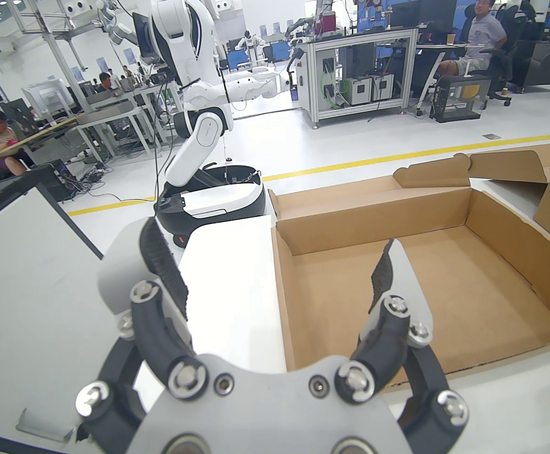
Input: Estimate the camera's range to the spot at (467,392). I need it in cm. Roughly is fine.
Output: 20
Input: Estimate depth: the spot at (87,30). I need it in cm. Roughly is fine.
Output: 293
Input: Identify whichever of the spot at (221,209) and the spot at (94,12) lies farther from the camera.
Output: spot at (94,12)
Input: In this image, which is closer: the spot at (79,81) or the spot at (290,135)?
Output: spot at (290,135)
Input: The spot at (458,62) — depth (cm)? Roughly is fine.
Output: 237
